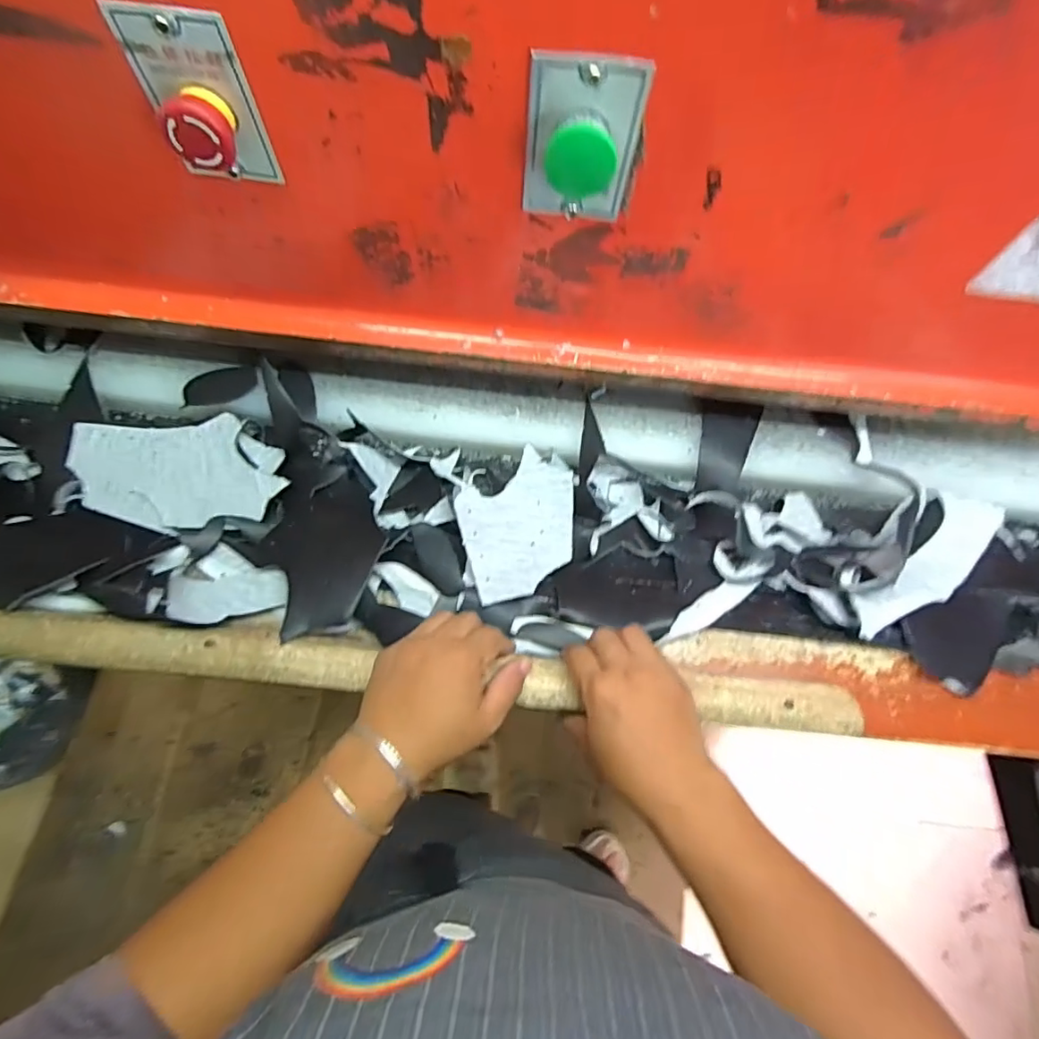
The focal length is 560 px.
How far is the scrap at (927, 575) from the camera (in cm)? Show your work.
Endpoints: (983, 502), (864, 640)
True size ~ 16.1 cm
Size in pixels = sqrt((983 - 864)**2 + (640 - 502)**2) = 182 px
Distance = focal length * true size / size in pixels = 560 * 16.1 / 182 = 49.5 cm
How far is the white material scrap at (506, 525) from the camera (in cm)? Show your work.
Endpoints: (525, 447), (525, 597)
True size ~ 13.1 cm
Size in pixels = 597 - 447 = 150 px
Distance = focal length * true size / size in pixels = 560 * 13.1 / 150 = 48.9 cm
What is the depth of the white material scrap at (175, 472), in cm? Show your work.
Endpoints: (69, 471), (284, 455)
True size ~ 19.2 cm
Size in pixels = sqrt((284 - 69)**2 + (471 - 455)**2) = 216 px
Distance = focal length * true size / size in pixels = 560 * 19.2 / 216 = 49.8 cm
